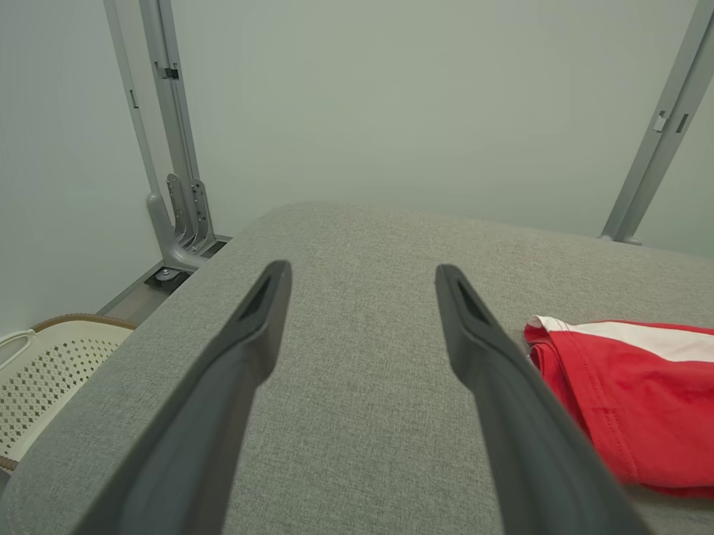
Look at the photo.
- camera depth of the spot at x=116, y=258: 62 cm
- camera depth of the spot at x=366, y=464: 21 cm
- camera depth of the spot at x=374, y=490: 20 cm
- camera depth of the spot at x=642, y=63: 53 cm
